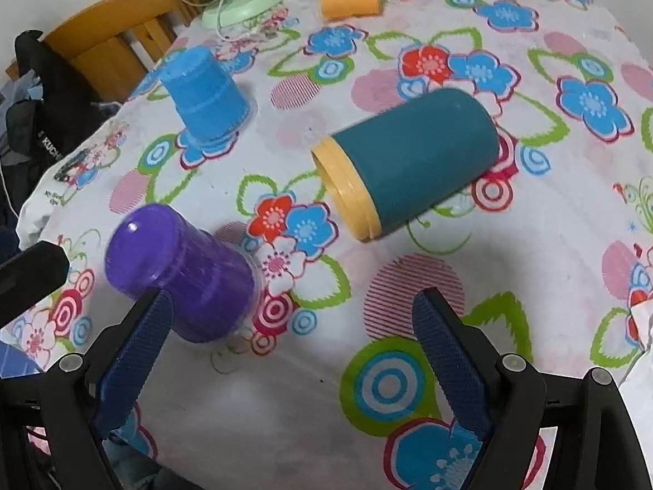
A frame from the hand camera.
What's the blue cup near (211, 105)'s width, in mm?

59 millimetres

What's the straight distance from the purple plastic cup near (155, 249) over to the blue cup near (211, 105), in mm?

172 millimetres

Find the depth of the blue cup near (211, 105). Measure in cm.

29.3 centimetres

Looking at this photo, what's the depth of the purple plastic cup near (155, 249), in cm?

16.0 centimetres

